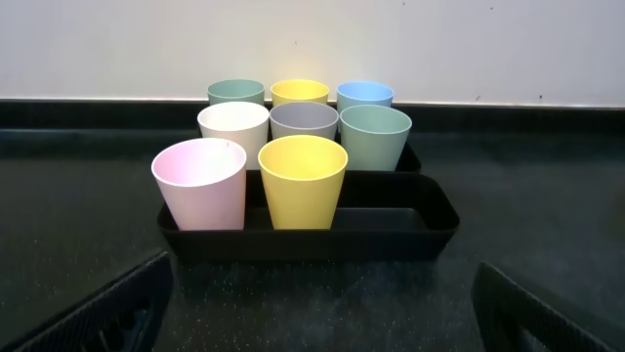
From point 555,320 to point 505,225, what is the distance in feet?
1.053

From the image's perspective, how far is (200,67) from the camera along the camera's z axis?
0.489m

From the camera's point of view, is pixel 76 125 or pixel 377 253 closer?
pixel 377 253

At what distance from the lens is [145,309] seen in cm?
8.5

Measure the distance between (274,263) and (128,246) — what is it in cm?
14.6

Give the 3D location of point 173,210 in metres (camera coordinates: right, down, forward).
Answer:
(-0.112, 0.029, 0.268)

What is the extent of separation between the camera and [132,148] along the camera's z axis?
484 millimetres

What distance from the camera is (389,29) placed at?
0.448 m

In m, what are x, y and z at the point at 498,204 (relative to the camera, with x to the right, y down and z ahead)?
(0.228, 0.033, 0.372)

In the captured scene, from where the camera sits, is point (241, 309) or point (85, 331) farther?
point (241, 309)

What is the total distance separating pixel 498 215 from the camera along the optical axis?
35.6cm

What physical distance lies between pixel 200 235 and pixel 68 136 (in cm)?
40.5

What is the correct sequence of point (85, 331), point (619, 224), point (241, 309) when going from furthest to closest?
point (619, 224), point (241, 309), point (85, 331)

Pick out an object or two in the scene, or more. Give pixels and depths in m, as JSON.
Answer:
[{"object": "black tray", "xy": [431, 220], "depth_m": 0.332}]

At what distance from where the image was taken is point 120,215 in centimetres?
34.9

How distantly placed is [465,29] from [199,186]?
0.432m

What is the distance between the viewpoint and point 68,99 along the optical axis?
1.685 ft

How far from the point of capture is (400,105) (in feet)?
1.661
